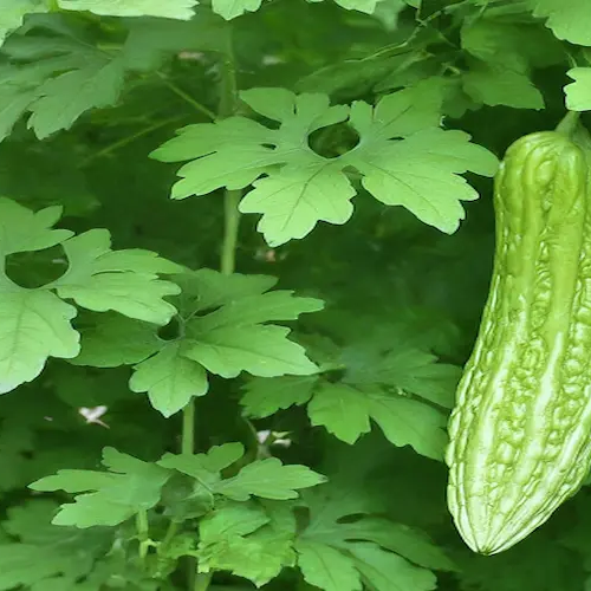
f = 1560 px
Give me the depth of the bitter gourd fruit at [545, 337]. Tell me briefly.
The bitter gourd fruit at [545, 337] sits 62.3 cm from the camera.
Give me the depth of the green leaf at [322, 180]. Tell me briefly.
The green leaf at [322, 180] sits 59.2 cm from the camera.
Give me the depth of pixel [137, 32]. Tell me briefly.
Pixel [137, 32] sits 68.9 cm from the camera.
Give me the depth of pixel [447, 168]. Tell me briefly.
Pixel [447, 168] sits 59.8 cm from the camera.
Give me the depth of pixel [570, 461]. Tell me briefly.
Pixel [570, 461] sits 61.6 cm from the camera.
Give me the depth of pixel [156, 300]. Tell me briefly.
Pixel [156, 300] sits 58.8 cm from the camera.
